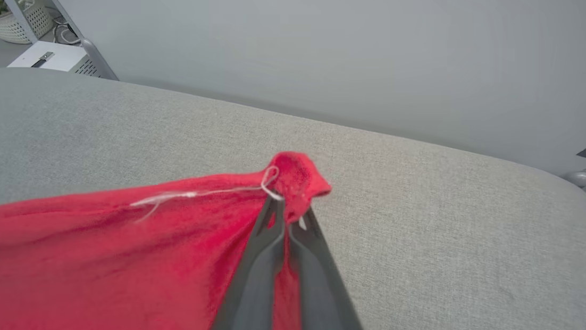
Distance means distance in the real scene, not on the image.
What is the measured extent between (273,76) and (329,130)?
9.80 inches

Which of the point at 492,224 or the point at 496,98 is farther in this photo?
the point at 496,98

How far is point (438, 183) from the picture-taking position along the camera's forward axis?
12.69 inches

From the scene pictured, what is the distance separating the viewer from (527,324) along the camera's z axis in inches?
9.39

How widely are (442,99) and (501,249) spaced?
27.4 cm

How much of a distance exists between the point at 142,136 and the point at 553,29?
1.781 feet

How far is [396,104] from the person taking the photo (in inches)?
19.78

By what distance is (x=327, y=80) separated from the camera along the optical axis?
514 mm

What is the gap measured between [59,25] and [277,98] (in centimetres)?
140.2

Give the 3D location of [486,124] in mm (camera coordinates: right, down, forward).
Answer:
(336, -71, 470)

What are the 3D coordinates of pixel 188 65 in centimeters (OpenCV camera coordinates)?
(-25.5, -24.4, 62.4)

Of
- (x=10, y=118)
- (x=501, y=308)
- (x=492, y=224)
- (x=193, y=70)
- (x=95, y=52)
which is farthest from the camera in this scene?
(x=95, y=52)

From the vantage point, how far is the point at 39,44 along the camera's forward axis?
2.763 ft

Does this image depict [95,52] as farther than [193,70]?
Yes

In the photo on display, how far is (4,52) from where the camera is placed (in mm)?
1094

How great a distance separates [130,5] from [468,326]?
0.76 meters

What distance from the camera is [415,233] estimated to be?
28.1 cm

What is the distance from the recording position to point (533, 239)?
0.29 m

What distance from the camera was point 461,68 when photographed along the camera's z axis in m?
0.41

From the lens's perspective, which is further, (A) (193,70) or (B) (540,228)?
(A) (193,70)

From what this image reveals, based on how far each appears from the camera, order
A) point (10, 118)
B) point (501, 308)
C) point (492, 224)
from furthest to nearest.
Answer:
point (10, 118) → point (492, 224) → point (501, 308)

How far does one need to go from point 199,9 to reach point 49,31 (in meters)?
1.26

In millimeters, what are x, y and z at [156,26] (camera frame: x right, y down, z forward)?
(-301, -305, 556)
